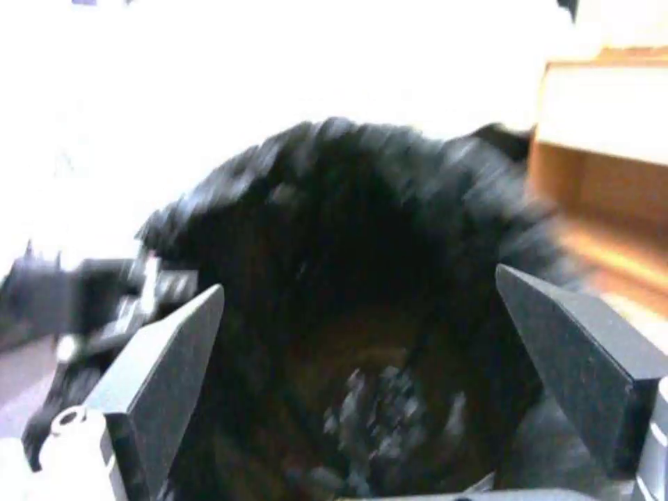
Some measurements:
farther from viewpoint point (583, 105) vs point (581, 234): point (581, 234)
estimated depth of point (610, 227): 1002 mm
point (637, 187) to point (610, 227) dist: 112 mm
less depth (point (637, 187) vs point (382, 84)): point (382, 84)
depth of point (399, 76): 741 mm
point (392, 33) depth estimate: 736 mm
